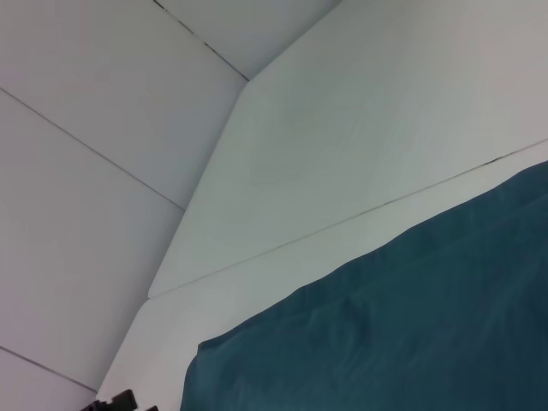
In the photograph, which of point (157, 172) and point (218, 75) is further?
point (218, 75)

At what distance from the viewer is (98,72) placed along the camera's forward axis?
40.03 inches

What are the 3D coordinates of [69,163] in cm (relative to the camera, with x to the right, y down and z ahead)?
(-37.9, -8.1, 94.7)

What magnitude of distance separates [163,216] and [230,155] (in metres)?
0.181

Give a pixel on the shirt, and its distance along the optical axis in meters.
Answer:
[403, 324], 0.400 meters

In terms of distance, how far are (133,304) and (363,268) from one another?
598 mm

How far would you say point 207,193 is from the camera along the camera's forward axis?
3.288 feet

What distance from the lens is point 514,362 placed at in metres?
0.312

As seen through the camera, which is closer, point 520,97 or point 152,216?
point 520,97

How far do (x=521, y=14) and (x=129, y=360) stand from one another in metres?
0.713

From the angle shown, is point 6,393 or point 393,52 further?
point 6,393

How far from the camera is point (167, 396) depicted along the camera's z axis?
0.653 metres

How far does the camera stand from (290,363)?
48.3 cm

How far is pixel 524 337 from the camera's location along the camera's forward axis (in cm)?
31.6

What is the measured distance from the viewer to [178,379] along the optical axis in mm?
653

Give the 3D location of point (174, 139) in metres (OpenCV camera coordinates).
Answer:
(-0.220, -0.144, 1.090)

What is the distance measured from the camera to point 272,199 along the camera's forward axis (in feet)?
2.420

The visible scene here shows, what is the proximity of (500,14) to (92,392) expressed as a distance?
81.9 centimetres
